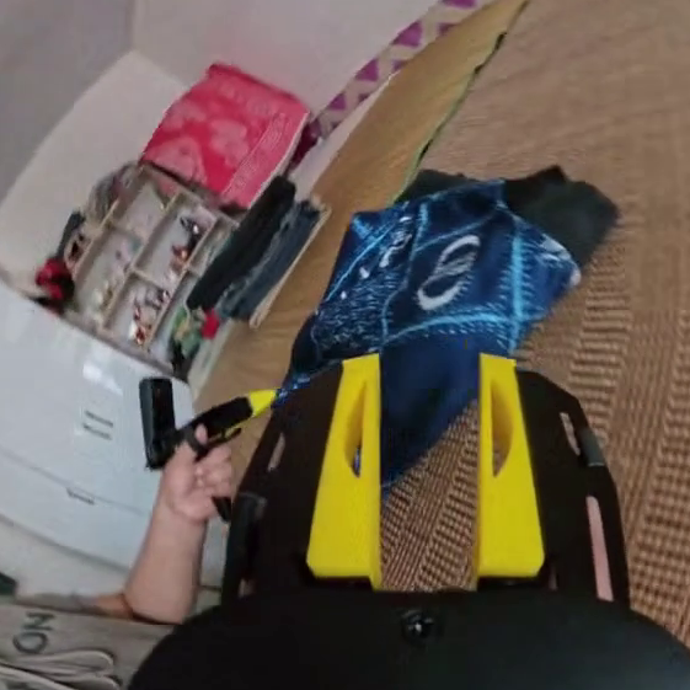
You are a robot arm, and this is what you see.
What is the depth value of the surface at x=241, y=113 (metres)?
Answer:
3.018
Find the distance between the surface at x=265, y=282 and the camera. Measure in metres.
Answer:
1.141
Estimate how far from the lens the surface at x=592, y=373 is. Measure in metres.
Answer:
0.225
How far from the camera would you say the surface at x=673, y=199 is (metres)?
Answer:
0.206
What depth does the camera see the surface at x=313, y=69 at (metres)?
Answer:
2.639
